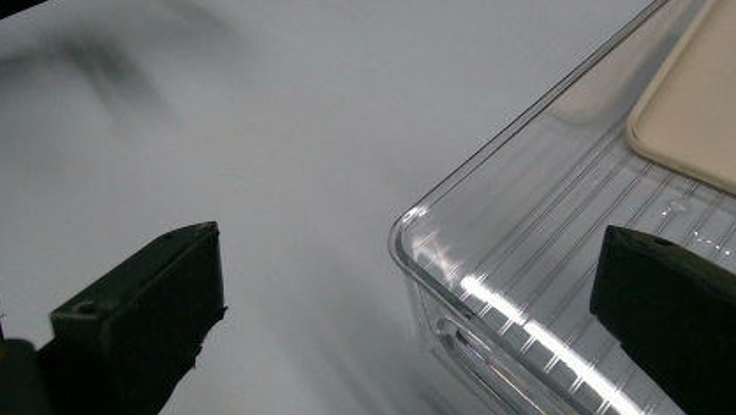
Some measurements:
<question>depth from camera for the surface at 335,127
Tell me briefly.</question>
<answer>The surface at 335,127 sits about 24.1 cm away.</answer>
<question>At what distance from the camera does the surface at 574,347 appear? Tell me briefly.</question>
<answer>Around 14.5 cm.</answer>
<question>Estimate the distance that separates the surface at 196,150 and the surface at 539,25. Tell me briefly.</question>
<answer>I get 25.1 cm.</answer>
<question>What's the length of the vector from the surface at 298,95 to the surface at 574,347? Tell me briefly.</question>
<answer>About 21.9 cm apart.</answer>
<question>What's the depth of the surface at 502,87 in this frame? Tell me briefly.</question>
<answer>It's roughly 23.6 cm from the lens.</answer>
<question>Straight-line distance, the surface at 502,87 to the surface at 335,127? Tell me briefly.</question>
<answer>That's roughly 10.7 cm.</answer>
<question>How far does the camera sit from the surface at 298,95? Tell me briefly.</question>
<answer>26.5 cm, roughly.</answer>
